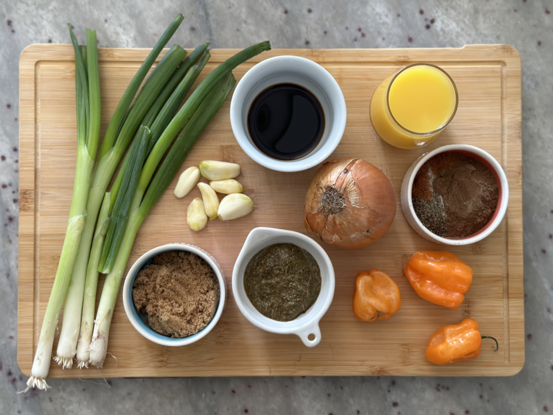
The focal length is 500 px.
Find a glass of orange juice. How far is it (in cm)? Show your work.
Location: (413, 105)
Endpoints: (378, 134), (450, 76)
Size in pixels = √((450 − 378)² + (134 − 76)²) = 92 px
Actual size ≈ 7.8 cm
Depth = focal length × actual size ÷ size in pixels = 500 × 7.8 ÷ 92 = 42.4 cm
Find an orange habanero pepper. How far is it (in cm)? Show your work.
Location: (456, 343)
Endpoints: (424, 353), (493, 337)
Size in pixels = √((493 − 424)² + (353 − 337)²) = 71 px
Actual size ≈ 6.4 cm
Depth = focal length × actual size ÷ size in pixels = 500 × 6.4 ÷ 71 = 45.1 cm
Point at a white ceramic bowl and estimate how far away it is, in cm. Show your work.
Location: (304, 319)
Endpoints: (255, 228), (316, 345)
Size in pixels = √((316 − 255)² + (345 − 228)²) = 132 px
Actual size ≈ 11.0 cm
Depth = focal length × actual size ÷ size in pixels = 500 × 11.0 ÷ 132 = 41.7 cm
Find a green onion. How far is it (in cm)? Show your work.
Location: (78, 199)
Endpoints: (42, 387), (94, 33)
Size in pixels = √((94 − 42)² + (387 − 33)²) = 358 px
Actual size ≈ 32.2 cm
Depth = focal length × actual size ÷ size in pixels = 500 × 32.2 ÷ 358 = 45.0 cm
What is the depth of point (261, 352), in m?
0.460
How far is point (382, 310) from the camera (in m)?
0.440
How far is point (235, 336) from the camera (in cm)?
45.8
